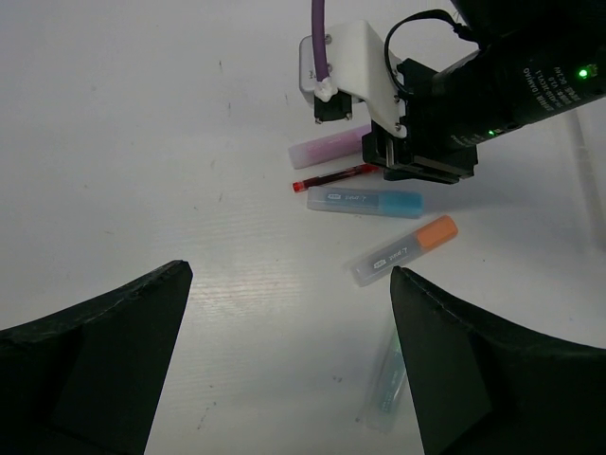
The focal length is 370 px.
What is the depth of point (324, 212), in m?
0.383
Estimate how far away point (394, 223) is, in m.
0.384
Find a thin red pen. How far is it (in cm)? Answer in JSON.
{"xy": [350, 171], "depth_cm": 38.9}
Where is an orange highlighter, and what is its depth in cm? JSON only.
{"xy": [413, 245], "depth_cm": 36.7}
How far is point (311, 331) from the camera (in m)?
0.356
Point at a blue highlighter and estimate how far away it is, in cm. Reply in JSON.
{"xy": [402, 204], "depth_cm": 37.2}
